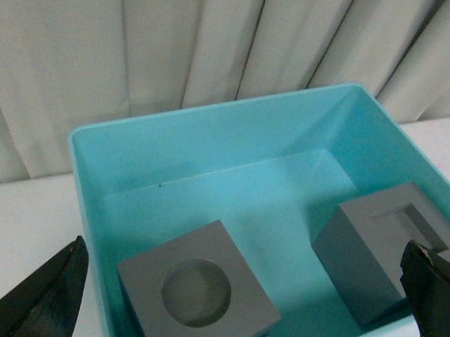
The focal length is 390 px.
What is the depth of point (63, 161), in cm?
40.9
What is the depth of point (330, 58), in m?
0.406
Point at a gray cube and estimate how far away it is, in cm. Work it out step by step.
Position in the image: (359, 245)
Edge pixels: (330, 277), (443, 216)
Span in the image = sqrt((443 - 330)^2 + (277 - 216)^2) = 128 px
Physical span ≈ 11.5 cm
Depth = focal length * physical span / span in the image = 390 * 11.5 / 128 = 35.0 cm
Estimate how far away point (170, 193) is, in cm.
42.7
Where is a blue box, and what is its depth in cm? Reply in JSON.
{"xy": [265, 165], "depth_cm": 47.1}
